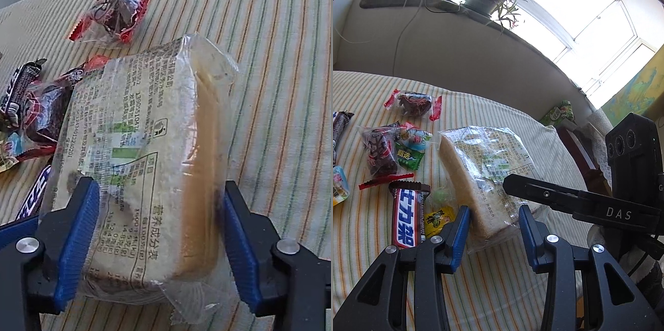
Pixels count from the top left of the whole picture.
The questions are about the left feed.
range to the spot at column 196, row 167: 0.107 m.
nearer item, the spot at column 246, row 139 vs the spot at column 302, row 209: The spot at column 302, row 209.
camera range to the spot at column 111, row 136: 0.129 m.
